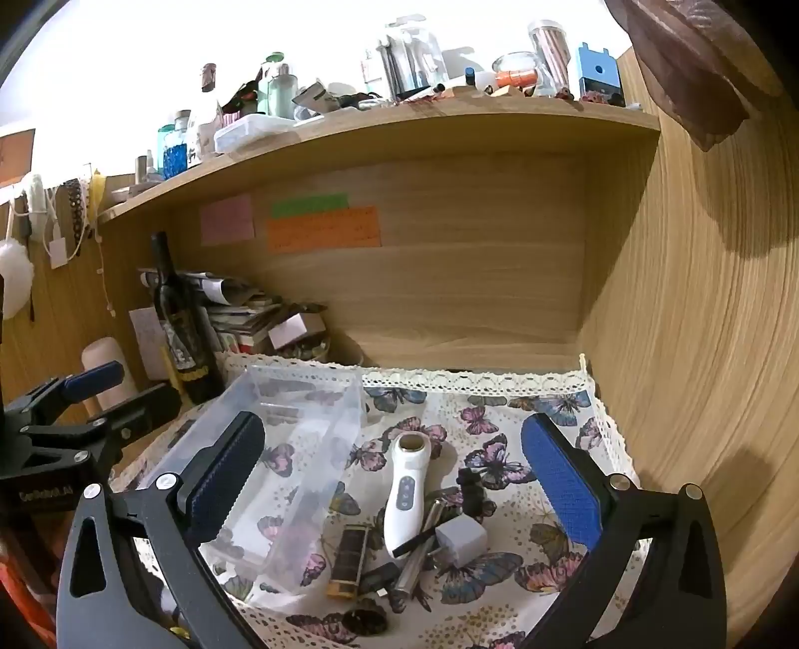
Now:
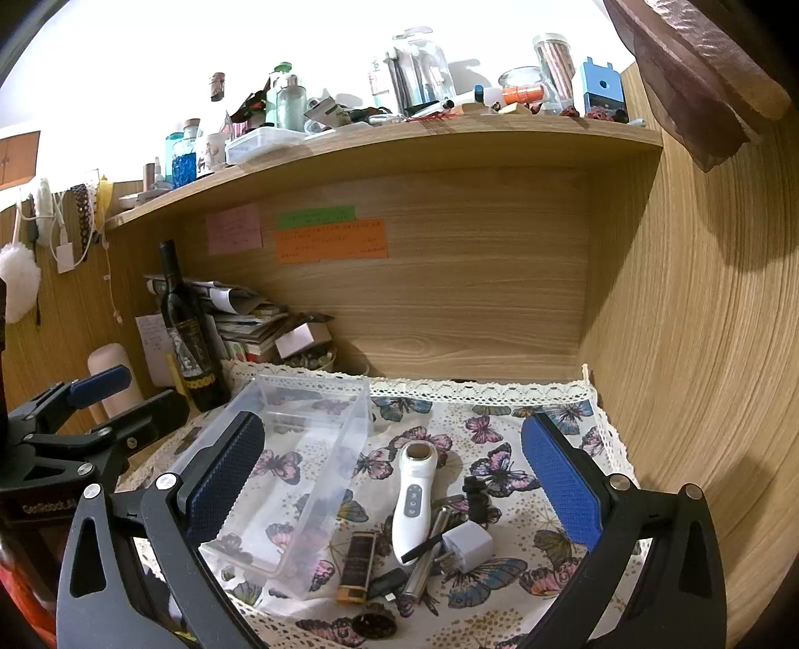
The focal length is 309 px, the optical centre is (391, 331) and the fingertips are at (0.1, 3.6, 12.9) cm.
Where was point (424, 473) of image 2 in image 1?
[417, 464]
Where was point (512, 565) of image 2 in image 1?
[507, 560]
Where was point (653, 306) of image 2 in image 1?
[652, 292]
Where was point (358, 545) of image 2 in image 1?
[350, 538]
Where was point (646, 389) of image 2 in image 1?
[645, 376]
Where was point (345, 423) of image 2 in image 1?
[338, 414]
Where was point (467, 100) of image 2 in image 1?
[458, 83]
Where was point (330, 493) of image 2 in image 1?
[322, 485]
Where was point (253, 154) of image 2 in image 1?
[241, 142]
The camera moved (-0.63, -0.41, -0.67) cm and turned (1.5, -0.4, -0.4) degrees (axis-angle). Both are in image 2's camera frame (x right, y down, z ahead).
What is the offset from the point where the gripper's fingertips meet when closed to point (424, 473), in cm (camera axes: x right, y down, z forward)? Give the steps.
Match in image 1: (417, 464)
Lens distortion: small
Without the rotation = (417, 464) rotated by (-1.5, 0.4, 0.4) degrees = (419, 474)
Disparity in x = 419 - 424 = -5 px, too small to triangulate
Depth ≈ 28.1 cm
Right of the camera ≈ 3.2 cm
Down from the camera ≈ 14.0 cm
From the fingertips = (right, down, depth) - fingertips = (3.2, 14.0, 28.1) - (0.1, 3.6, 12.9) = (3.1, 10.4, 15.2) cm
Would closing now pinch that exact spot? no
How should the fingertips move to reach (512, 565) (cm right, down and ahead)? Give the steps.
Match in image 1: (507, 560)
Lens distortion: too large to triangulate
Depth ≈ 18.8 cm
Right of the camera ≈ 10.0 cm
Down from the camera ≈ 19.6 cm
From the fingertips = (right, down, depth) - fingertips = (10.0, 19.6, 18.8) - (0.1, 3.6, 12.9) = (9.9, 16.0, 5.9) cm
Would closing now pinch that exact spot? no
